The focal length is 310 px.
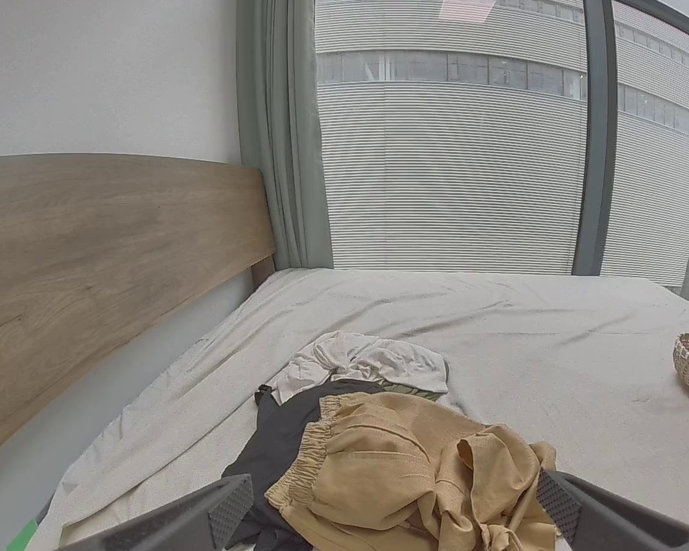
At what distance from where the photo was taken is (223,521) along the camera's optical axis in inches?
2.75

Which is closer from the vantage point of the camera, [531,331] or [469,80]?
[531,331]

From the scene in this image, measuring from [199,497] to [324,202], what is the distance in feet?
4.546

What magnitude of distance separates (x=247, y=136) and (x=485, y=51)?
1175 mm

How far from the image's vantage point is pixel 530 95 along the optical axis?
1.264 meters

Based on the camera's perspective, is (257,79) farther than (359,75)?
No

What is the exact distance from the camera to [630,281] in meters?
1.175

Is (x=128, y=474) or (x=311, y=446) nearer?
(x=311, y=446)

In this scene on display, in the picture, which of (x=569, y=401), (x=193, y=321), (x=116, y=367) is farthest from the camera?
(x=193, y=321)

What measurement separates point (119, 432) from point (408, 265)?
1.332 metres

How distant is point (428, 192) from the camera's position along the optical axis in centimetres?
144.0

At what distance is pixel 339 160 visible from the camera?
57.47 inches

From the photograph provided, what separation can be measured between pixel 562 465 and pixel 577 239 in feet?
4.923

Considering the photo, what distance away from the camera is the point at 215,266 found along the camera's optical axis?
968 mm

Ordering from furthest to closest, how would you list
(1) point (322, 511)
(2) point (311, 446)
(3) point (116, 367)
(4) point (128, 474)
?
(3) point (116, 367) > (4) point (128, 474) > (2) point (311, 446) > (1) point (322, 511)

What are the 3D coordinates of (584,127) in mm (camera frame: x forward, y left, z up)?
(1260, -1192, 818)

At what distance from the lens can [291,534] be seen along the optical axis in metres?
0.255

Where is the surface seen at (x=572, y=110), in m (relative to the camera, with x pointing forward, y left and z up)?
(1.250, -1.112, 0.893)

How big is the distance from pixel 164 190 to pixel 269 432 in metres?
0.664

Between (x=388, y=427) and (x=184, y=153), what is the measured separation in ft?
3.321

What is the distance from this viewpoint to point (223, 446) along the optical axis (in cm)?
42.3

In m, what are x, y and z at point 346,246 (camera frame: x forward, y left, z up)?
(1.533, -0.011, 0.143)

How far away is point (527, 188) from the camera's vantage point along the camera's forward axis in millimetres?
1371
